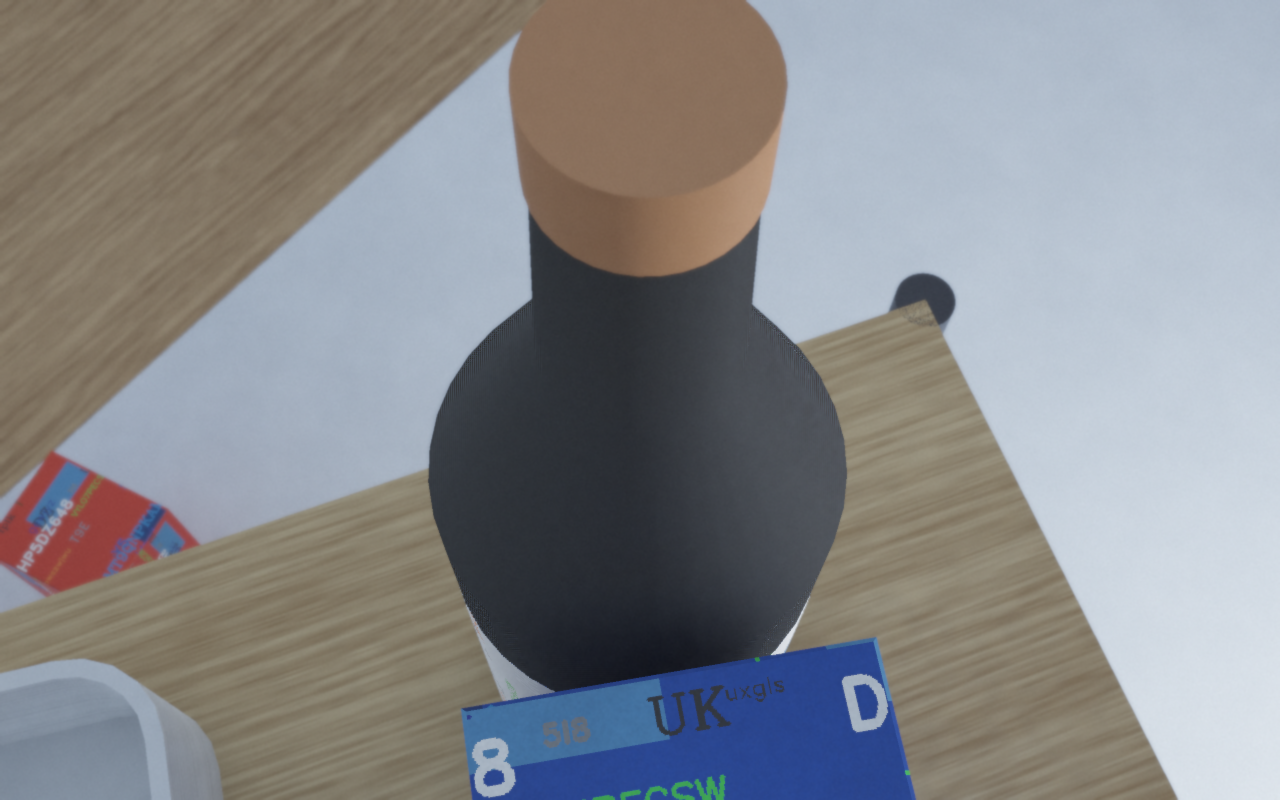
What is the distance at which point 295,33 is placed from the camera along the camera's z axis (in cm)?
189.5

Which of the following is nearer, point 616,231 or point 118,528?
point 616,231

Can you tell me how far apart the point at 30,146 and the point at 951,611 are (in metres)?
1.68

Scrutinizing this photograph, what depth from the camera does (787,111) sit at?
1041 mm

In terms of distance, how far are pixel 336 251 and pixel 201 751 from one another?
62.8 cm

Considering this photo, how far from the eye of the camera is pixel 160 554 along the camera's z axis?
79.6 cm

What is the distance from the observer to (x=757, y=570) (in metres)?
0.23

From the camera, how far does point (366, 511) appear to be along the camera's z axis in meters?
0.45

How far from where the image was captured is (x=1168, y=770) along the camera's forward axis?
85.5 cm

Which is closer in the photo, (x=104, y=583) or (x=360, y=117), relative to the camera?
(x=104, y=583)

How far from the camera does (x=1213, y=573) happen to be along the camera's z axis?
2.968 ft

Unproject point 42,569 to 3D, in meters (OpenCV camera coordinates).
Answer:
(-0.322, 0.091, 0.766)

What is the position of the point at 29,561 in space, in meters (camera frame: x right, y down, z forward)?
(-0.330, 0.087, 0.768)

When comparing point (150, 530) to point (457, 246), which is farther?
point (457, 246)

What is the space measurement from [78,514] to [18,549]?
0.04 meters

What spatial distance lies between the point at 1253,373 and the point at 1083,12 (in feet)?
1.02

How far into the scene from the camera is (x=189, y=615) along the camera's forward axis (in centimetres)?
43.5

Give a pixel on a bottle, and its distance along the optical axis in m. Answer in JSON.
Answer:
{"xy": [638, 367], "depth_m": 0.184}
